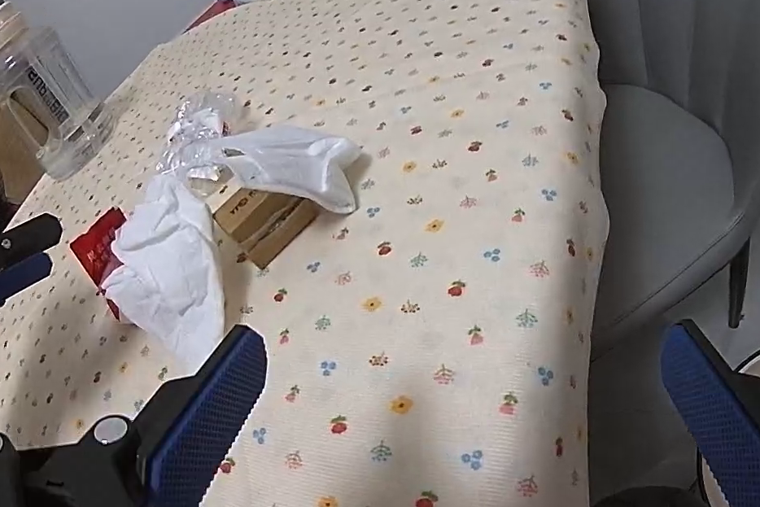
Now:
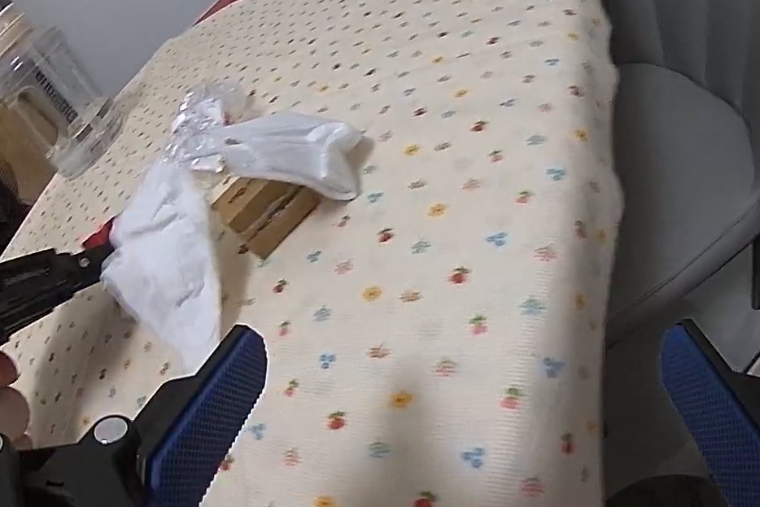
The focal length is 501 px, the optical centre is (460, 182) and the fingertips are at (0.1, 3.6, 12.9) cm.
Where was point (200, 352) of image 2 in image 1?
[201, 355]
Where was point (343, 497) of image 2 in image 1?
[346, 498]
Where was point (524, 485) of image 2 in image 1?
[520, 486]
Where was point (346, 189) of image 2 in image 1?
[345, 202]
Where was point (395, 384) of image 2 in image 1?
[396, 390]
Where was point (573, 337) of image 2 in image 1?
[564, 348]
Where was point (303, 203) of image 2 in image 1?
[302, 214]
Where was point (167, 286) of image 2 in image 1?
[171, 296]
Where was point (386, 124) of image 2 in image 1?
[384, 141]
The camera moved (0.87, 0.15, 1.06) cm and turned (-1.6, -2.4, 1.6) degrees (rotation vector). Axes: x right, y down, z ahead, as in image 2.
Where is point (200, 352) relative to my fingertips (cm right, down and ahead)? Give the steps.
In image 1: (201, 355)
Lens distortion: large, but it has little effect on this depth
With the camera's turn undone = (201, 355) rotated by (1.6, 2.4, -1.6) degrees = (234, 343)
Parallax in x = 234 − 200 = 34 px
Pixels from centre = 234 − 460 = -226 px
Depth = (focal length × move right − pixels from centre × move ahead) ÷ parallax = (501 × 0.87 − (-226) × 1.06) ÷ 34 = (435.87 − (-239.56)) ÷ 34 = 675.43 ÷ 34 = 19.9 cm
Right of the camera ≈ -12.0 cm
Down from the camera ≈ 7.8 cm
Offset = (right, down, depth) − fingertips = (-12.0, 7.8, 19.9) − (0.1, 3.6, 12.9) = (-12.1, 4.2, 7.0) cm
Would closing now pinch that exact spot? no
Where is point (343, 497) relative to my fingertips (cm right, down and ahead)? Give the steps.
In image 1: (346, 498)
Lens distortion: large, but it has little effect on this depth
With the camera's turn undone = (346, 498) rotated by (1.6, 2.4, -1.6) degrees = (378, 479)
Parallax in x = 378 − 343 = 35 px
Pixels from centre = 378 − 460 = -82 px
Depth = (focal length × move right − pixels from centre × move ahead) ÷ parallax = (501 × 0.87 − (-82) × 1.06) ÷ 35 = (435.87 − (-86.92)) ÷ 35 = 522.79 ÷ 35 = 14.9 cm
Right of the camera ≈ -4.1 cm
Down from the camera ≈ 11.2 cm
Offset = (right, down, depth) − fingertips = (-4.1, 11.2, 14.9) − (0.1, 3.6, 12.9) = (-4.2, 7.6, 2.0) cm
Would closing now pinch that exact spot? no
